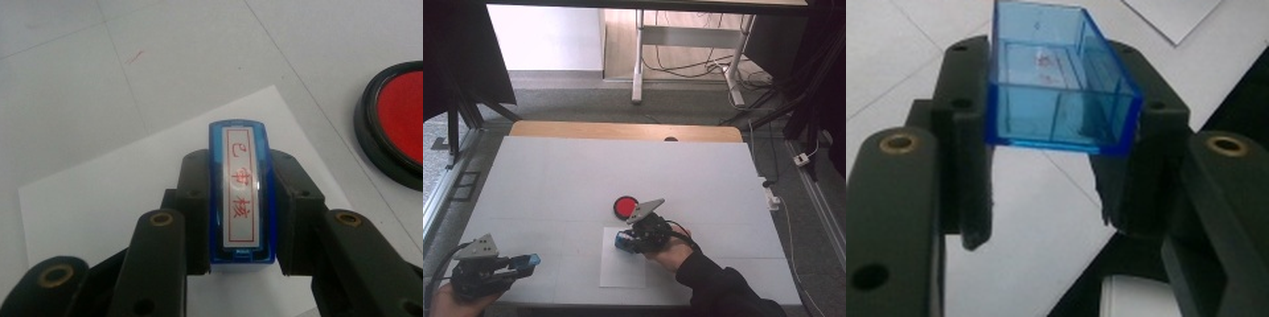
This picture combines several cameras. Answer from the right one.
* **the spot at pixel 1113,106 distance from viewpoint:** 3.6 in.
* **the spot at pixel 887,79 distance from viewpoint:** 7.4 in.
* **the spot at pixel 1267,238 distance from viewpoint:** 2.6 in.
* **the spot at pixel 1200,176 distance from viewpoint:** 3.1 in.
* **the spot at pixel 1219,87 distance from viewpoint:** 9.7 in.
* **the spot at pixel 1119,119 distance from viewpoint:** 3.7 in.
